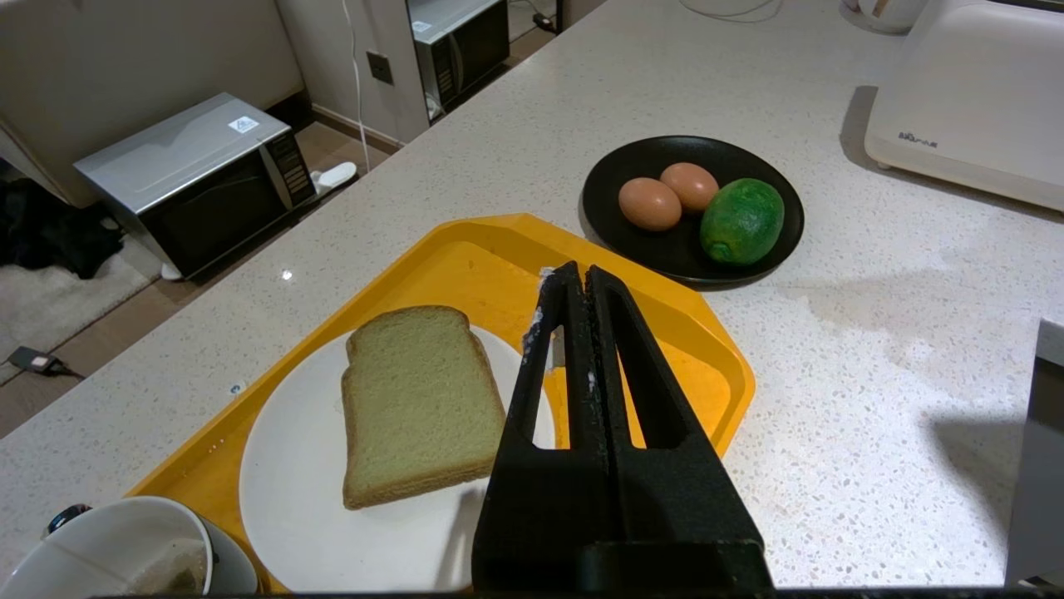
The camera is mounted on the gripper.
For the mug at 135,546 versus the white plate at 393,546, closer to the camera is the mug.
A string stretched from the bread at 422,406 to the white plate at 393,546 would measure 3.4 inches.
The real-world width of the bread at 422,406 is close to 4.0 inches.
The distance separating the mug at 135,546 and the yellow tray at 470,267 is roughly 11.5 inches.
